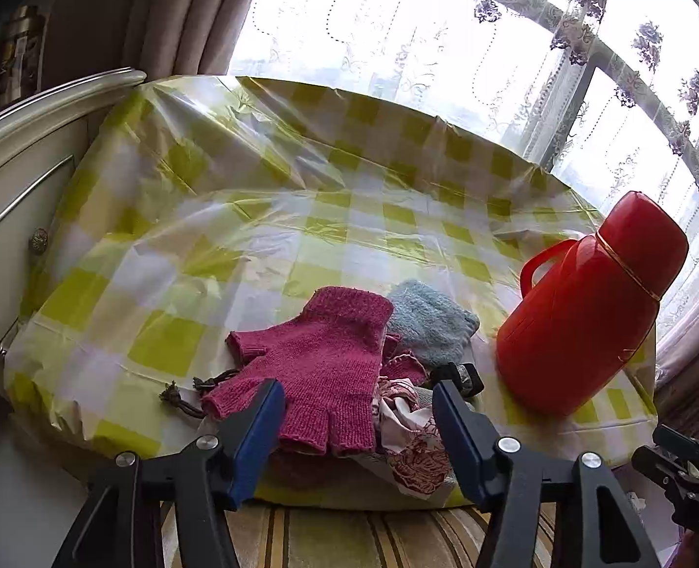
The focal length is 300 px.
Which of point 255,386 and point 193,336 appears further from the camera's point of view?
point 193,336

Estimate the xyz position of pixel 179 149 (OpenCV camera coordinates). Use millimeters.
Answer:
(-207, -167, 301)

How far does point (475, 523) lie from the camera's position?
0.486ft

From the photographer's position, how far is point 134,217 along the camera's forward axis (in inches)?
10.49

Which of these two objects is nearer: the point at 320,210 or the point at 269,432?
the point at 269,432

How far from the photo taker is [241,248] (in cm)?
32.1

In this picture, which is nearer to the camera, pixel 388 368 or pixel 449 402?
pixel 449 402

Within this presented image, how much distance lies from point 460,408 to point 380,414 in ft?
0.286

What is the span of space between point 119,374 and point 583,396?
40.4 centimetres

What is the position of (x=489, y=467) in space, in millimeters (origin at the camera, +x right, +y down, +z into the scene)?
(37, 48, 63)

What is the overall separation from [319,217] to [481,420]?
0.368m

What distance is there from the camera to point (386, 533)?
139 millimetres

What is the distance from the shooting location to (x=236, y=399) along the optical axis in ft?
0.530

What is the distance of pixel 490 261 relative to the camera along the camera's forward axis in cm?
46.0

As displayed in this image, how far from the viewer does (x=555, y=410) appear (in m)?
0.227

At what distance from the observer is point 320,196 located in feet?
1.540

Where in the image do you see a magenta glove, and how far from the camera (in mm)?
(320, 357), 205 mm

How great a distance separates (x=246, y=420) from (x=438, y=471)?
11.1 cm
